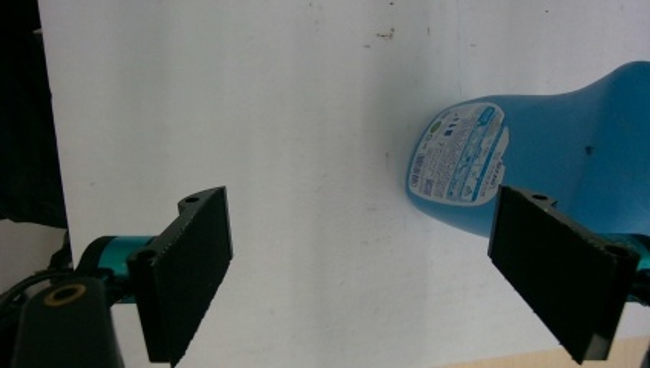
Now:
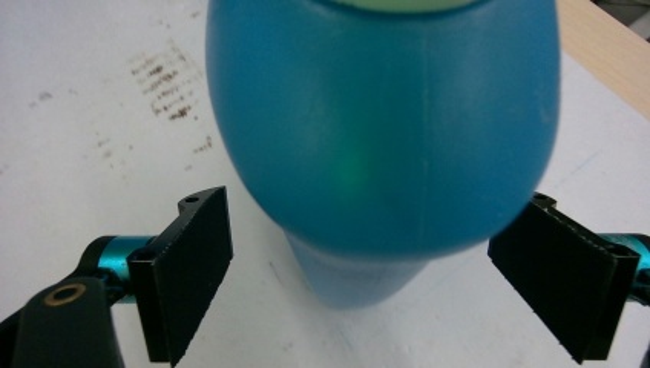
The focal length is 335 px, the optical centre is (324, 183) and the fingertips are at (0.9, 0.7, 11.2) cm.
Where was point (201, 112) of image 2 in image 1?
[397, 1]
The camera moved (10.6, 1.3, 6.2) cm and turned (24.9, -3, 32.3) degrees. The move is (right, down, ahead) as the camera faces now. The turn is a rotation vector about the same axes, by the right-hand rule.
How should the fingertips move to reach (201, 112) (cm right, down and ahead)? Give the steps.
In image 1: (397, 1)
Lens distortion: small
With the camera's turn undone = (397, 1) rotated by (-24.9, 3, -32.3) degrees = (346, 142)
Disparity in x = 346 - 201 = 145 px
Pixels from centre = 346 - 324 = 22 px
Depth = (focal length * move right - pixels from centre * move ahead) / disparity = (335 * 10.6 - 22 * 6.2) / 145 = (3551 - 136.4) / 145 = 3414.6 / 145 = 23.5 cm
Right of the camera = (x - centre x) * depth / focal length = (201 - 324) * 23.5 / 335 = -8.6 cm
Down from the camera = (y - centre y) * depth / focal length = (112 - 183) * 23.5 / 335 = -5.0 cm
From the fingertips = (right, down, depth) - fingertips = (-8.6, -5.0, 23.5) - (0.9, 0.7, 11.2) = (-9.5, -5.7, 12.3) cm
Is that point where the fingertips would close? no
